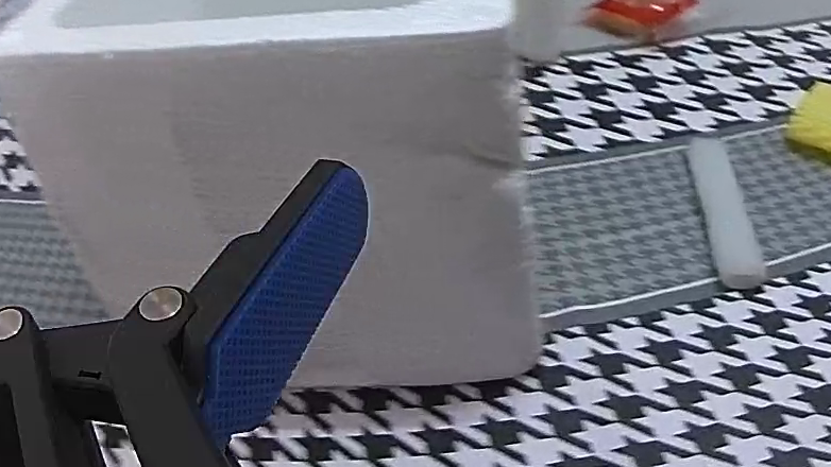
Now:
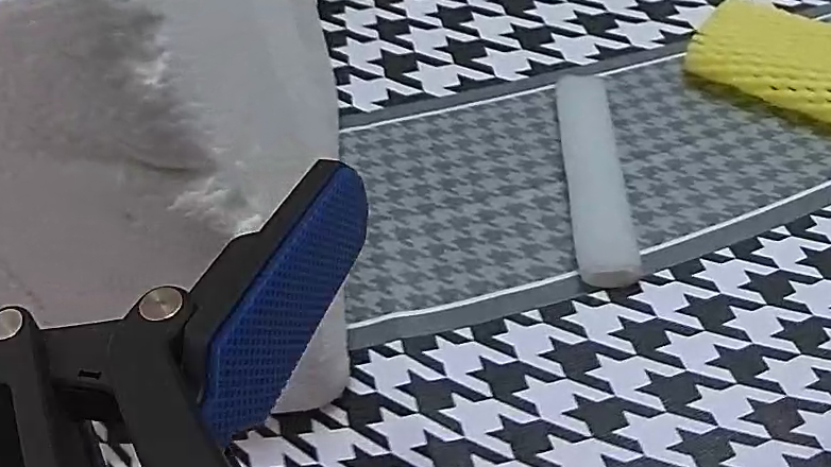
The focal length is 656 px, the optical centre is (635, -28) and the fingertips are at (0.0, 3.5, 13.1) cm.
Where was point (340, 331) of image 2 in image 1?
[535, 320]
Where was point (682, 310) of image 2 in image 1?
[796, 304]
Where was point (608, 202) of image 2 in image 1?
[736, 229]
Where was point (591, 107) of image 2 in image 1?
[716, 163]
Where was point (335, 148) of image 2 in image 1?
[512, 185]
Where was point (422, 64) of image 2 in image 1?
[570, 126]
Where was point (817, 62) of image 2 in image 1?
out of view
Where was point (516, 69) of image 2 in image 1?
[651, 133]
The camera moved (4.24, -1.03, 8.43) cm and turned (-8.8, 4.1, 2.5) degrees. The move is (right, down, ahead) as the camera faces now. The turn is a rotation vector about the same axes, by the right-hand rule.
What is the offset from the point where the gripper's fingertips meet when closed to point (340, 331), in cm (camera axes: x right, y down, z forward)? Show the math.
In image 1: (535, 320)
Lens distortion: too large to triangulate
Depth by eye ≈ 16.8 cm
Right of the camera ≈ -9.3 cm
Down from the camera ≈ 11.3 cm
Offset = (right, down, depth) - fingertips = (-9.3, 11.3, 16.8) - (0.0, 3.5, 13.1) = (-9.3, 7.8, 3.7) cm
If I closed now, would that point be between the fingertips? no
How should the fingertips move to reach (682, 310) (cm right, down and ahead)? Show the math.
In image 1: (796, 304)
Lens distortion: too large to triangulate
Depth by eye ≈ 20.1 cm
Right of the camera ≈ 1.6 cm
Down from the camera ≈ 11.5 cm
Offset = (right, down, depth) - fingertips = (1.6, 11.5, 20.1) - (0.0, 3.5, 13.1) = (1.6, 8.0, 7.0) cm
If I closed now, would that point be between the fingertips? no
